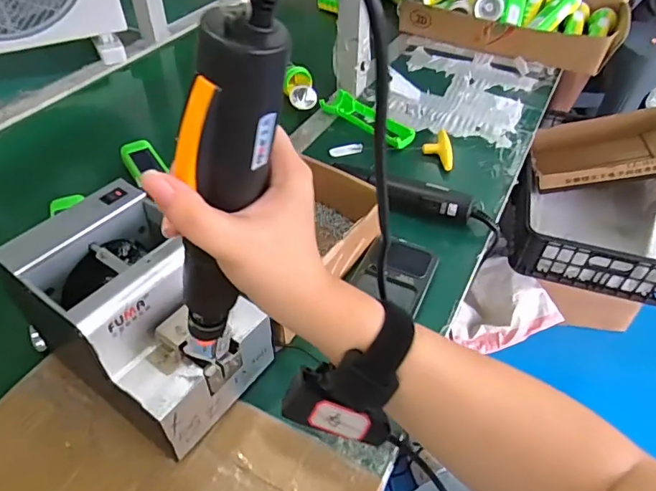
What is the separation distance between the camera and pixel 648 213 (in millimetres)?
1231

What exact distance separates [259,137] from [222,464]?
312 millimetres

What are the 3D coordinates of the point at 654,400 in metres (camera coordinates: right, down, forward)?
(0.900, 0.427, 1.343)

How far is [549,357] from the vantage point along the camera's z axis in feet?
4.30

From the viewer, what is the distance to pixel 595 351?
1407 mm

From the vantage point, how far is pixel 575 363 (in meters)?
1.38

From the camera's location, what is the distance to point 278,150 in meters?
0.26

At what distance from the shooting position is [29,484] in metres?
0.42

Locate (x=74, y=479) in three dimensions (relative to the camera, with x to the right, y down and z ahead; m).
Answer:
(-0.208, 0.192, 0.422)

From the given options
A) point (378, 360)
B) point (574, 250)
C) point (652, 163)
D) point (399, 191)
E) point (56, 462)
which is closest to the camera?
point (378, 360)

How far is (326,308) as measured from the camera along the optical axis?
278 millimetres

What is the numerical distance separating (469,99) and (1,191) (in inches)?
35.21

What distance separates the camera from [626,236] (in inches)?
47.77

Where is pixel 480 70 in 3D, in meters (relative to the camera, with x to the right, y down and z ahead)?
(0.285, -0.326, 0.907)

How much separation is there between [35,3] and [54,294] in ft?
2.26

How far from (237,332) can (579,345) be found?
1188mm

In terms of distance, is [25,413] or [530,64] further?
[530,64]

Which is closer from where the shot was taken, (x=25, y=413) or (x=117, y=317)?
(x=117, y=317)

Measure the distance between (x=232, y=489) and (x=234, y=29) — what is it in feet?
1.18

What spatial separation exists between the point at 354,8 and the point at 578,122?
93.5 cm

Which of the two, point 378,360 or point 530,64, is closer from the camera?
point 378,360

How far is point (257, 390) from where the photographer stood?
18.77 inches

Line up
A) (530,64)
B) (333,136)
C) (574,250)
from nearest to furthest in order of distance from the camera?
(333,136)
(530,64)
(574,250)
